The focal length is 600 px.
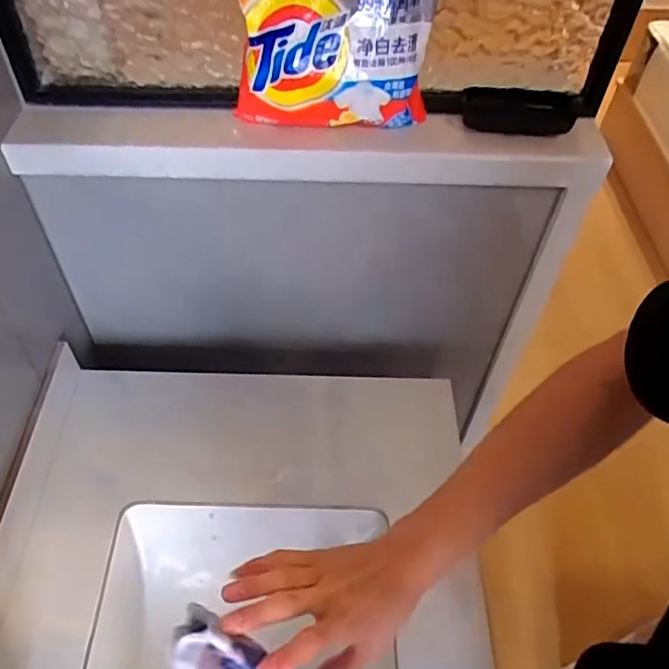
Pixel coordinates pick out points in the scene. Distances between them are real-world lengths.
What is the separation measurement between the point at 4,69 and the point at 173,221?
0.708 feet

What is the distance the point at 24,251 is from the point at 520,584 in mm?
1317

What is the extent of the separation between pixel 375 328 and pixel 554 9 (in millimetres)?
420

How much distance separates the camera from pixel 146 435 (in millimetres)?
704

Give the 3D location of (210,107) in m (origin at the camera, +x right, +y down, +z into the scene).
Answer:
(-0.132, -0.240, 0.626)

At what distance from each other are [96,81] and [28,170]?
0.377 feet

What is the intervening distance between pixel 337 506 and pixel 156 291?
1.155 feet

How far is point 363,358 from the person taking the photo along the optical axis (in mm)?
869

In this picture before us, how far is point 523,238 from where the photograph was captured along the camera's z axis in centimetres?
68.9

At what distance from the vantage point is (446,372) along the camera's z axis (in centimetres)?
86.8

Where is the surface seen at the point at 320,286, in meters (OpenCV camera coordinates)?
(-0.019, -0.061, 0.762)

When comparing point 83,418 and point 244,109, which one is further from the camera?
point 83,418

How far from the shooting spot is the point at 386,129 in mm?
609

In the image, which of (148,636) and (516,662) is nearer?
(148,636)

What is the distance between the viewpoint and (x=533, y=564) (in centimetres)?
144.7

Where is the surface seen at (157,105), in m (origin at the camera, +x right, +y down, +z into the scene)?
(-0.187, -0.241, 0.623)

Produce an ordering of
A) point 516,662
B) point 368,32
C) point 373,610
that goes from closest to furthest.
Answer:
point 373,610 < point 368,32 < point 516,662

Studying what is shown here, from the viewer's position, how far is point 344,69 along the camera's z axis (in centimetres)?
55.6

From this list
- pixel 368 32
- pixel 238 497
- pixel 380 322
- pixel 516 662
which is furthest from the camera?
pixel 516 662

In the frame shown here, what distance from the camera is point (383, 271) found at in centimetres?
73.9

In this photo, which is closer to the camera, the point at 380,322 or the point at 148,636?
the point at 148,636

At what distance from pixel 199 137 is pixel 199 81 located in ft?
0.191

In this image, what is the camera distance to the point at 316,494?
68.5 cm
